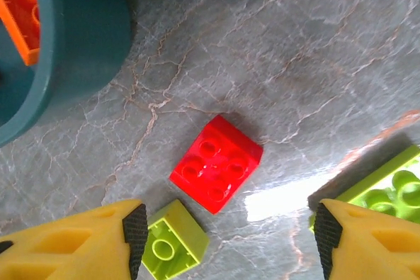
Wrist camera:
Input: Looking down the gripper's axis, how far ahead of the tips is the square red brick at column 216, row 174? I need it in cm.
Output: About 4 centimetres along the axis.
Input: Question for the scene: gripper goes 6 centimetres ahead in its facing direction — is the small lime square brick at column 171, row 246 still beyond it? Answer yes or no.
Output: No.
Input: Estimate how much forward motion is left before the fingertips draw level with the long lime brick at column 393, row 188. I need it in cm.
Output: That'd be 3 centimetres.
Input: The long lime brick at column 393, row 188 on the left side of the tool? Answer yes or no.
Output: No.
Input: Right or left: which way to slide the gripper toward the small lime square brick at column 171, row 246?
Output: Left, judging by the image.
